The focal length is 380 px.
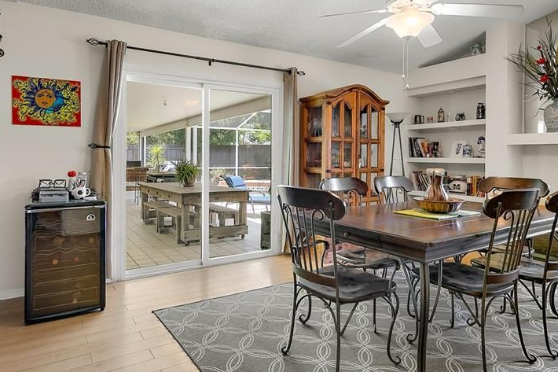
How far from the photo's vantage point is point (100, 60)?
3340 millimetres

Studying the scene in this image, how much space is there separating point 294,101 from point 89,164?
2.32 m

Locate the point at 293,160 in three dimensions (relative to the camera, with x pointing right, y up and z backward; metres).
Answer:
(0.16, 0.31, -4.45)

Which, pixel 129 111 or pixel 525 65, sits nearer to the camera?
pixel 129 111

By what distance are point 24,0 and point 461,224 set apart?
368 cm

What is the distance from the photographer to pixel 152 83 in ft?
12.1

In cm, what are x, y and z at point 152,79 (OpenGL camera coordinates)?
(-128, 108, -367)

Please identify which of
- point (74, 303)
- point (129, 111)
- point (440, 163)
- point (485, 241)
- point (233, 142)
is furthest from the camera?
point (440, 163)

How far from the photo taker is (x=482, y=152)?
5.20 meters

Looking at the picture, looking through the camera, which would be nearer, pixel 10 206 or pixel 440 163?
pixel 10 206

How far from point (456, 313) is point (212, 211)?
248cm

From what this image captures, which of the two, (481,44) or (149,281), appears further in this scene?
(481,44)

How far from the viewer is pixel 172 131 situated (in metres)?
3.85

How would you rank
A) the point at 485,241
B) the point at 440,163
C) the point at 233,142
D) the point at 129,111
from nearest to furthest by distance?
1. the point at 485,241
2. the point at 129,111
3. the point at 233,142
4. the point at 440,163

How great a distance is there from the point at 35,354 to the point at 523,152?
5.31 m

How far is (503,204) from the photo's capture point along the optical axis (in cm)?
198

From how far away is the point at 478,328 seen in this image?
2787 millimetres

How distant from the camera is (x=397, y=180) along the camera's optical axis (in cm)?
348

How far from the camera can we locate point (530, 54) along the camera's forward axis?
4.66m

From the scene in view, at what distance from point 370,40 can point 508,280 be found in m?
3.23

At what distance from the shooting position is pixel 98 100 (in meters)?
3.31

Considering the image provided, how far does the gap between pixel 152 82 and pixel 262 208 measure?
191 centimetres

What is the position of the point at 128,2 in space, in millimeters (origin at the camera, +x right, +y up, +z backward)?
(-1330, 1616, -3174)
